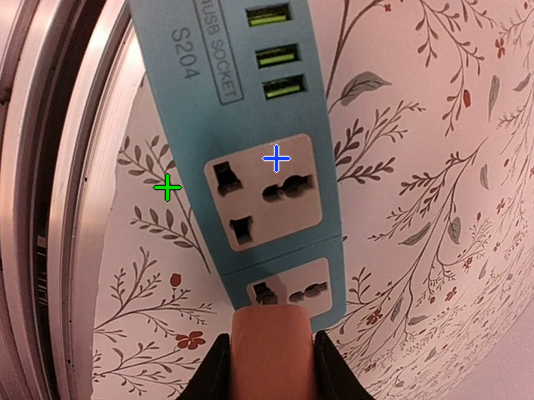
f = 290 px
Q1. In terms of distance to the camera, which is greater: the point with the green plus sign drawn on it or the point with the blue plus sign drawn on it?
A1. The point with the green plus sign drawn on it

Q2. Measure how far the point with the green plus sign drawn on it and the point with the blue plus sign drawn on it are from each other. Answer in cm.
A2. Around 4.9cm

